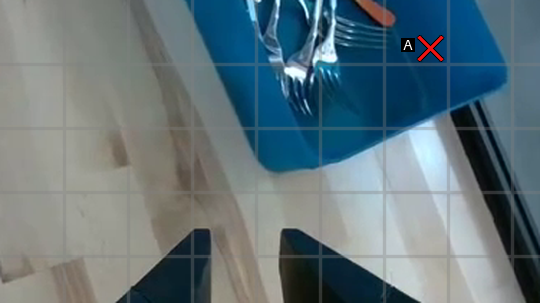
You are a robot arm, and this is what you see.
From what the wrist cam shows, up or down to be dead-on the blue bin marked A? Up
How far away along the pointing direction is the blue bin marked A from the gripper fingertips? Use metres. 0.284 m
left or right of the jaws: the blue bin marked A Right
